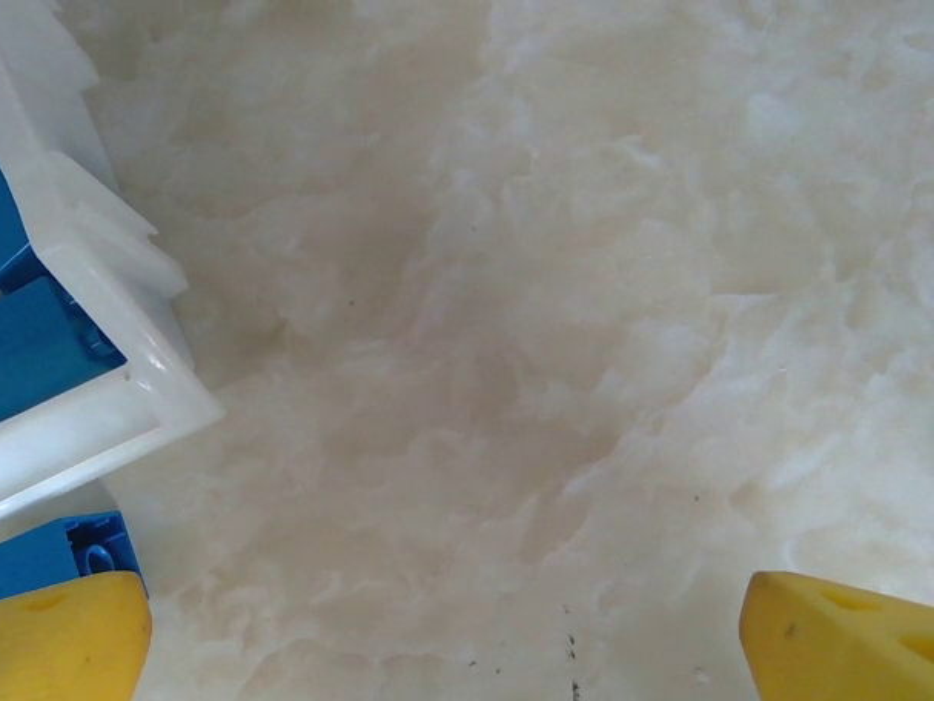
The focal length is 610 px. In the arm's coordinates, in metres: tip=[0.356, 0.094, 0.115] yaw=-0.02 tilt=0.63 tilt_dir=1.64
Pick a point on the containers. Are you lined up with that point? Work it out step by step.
Containers: at (105, 306)
Where the gripper would land, going straight down: (465, 541)
Offset right in the image ≈ -0.086 m
Offset up in the image ≈ 0.062 m
Image right, in the arm's axes = (cos(yaw), sin(yaw)) = (cos(-0.02), sin(-0.02)) = (1.000, -0.020)
Image up, in the arm's axes = (-sin(yaw), cos(yaw)) = (0.020, 1.000)
Move = offset right · image right + offset up · image up = -0.086 · (1.000, -0.020) + 0.062 · (0.020, 1.000) = (-0.085, 0.064) m
Goal = tip + move = (0.356, 0.094) + (-0.085, 0.064) = (0.271, 0.158) m
Length of the move = √((-0.085)² + 0.064²) = 0.106 m
Lined up (within 0.02 m)? 0.106 ≥ 0.02, so no
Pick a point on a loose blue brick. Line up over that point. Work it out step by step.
Loose blue brick: at (43, 554)
Where the gripper would land, going straight down: (465, 541)
Offset right in the image ≈ -0.120 m
Offset up in the image ≈ 0.000 m
Image right, in the arm's axes = (cos(yaw), sin(yaw)) = (cos(-0.02), sin(-0.02)) = (1.000, -0.020)
Image up, in the arm's axes = (-sin(yaw), cos(yaw)) = (0.020, 1.000)
Move = offset right · image right + offset up · image up = -0.120 · (1.000, -0.020) + 0.000 · (0.020, 1.000) = (-0.120, 0.002) m
Goal = tip + move = (0.356, 0.094) + (-0.120, 0.002) = (0.236, 0.096) m
Length of the move = √((-0.120)² + 0.002²) = 0.120 m
Lined up before moving (within 0.02 m)? 0.120 ≥ 0.02, so no
